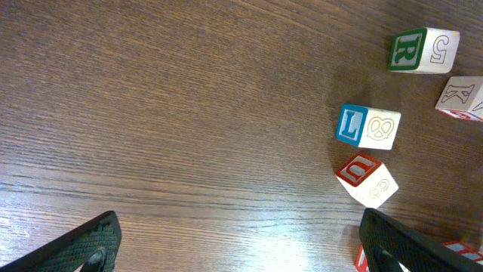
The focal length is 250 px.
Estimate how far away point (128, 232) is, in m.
0.192
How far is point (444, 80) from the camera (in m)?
0.223
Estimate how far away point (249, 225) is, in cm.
21.4
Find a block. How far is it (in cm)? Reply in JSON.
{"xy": [425, 46], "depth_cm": 17.5}
